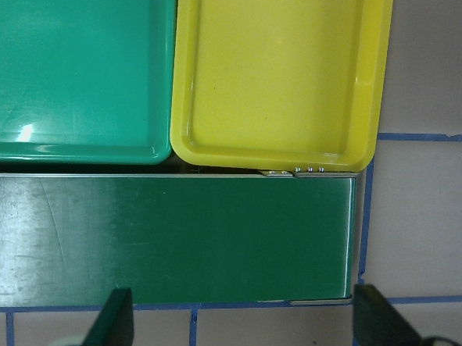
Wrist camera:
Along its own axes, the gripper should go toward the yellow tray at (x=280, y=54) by 3 inches to the right and 6 inches up.
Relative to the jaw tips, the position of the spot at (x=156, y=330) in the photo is lower.
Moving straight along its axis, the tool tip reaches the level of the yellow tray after 13 inches.
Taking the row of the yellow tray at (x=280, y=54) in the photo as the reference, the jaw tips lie below it.
